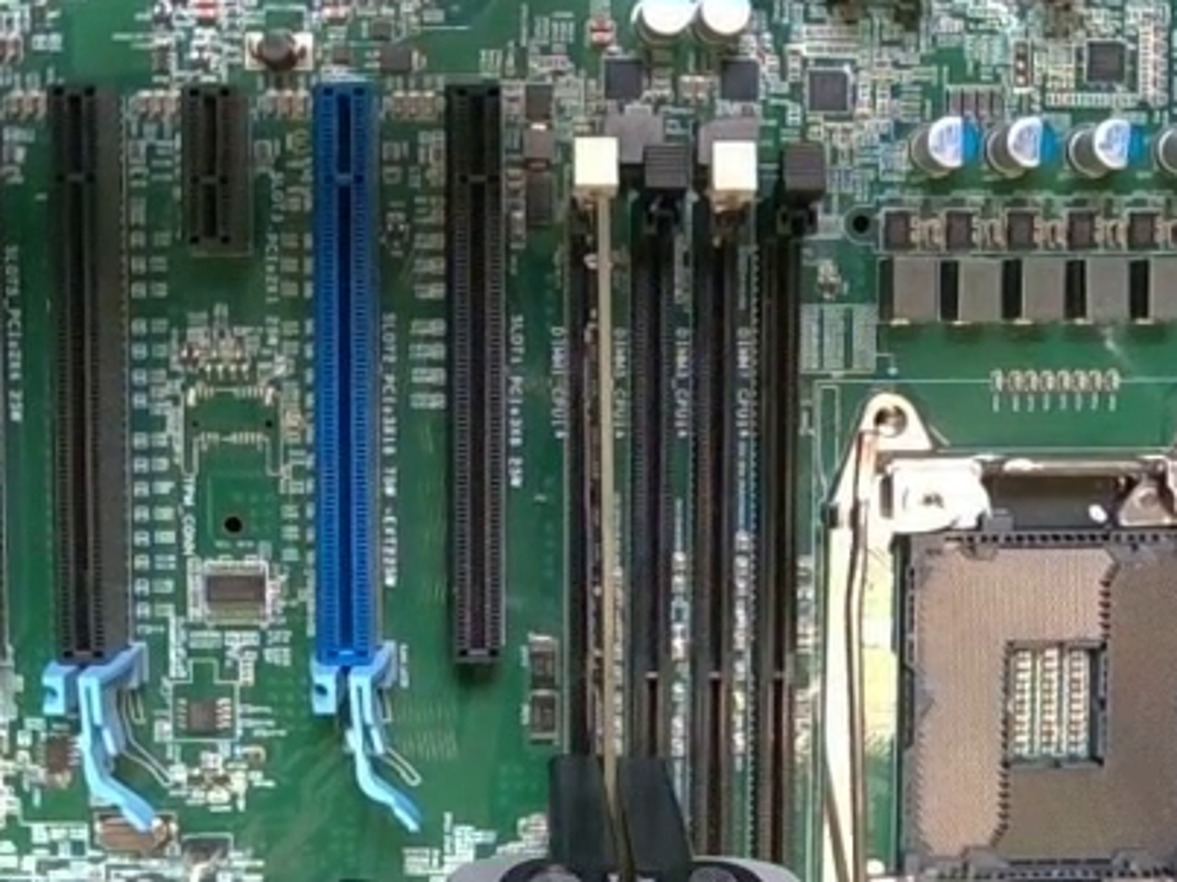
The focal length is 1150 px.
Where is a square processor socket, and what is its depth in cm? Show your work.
Position in the image: (1055, 643)
Endpoints: (1055, 532), (1055, 877)
Apparent span = 877 - 532 = 345 px
Real span ~ 5.8 cm
Depth = focal length * real span / apparent span = 1150 * 5.8 / 345 = 19.3 cm
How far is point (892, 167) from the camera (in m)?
0.189
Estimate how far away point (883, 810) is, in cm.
19.1
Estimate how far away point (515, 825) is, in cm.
19.2
